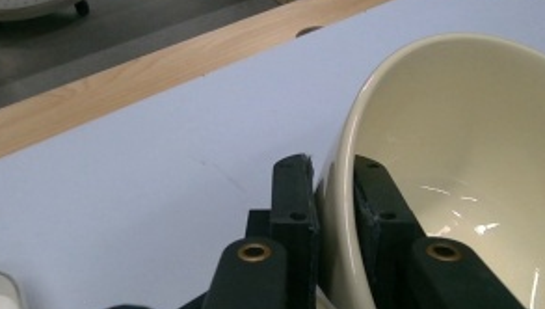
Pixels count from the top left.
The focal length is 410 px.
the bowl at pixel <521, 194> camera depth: 13.2 centimeters
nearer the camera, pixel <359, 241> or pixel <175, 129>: Pixel <359, 241>
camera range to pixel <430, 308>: 5.9 centimeters
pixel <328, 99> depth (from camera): 34.7 centimeters
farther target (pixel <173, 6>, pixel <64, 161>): Pixel <173, 6>
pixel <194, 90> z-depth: 36.3 centimeters
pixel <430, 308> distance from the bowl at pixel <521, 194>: 9.5 centimeters
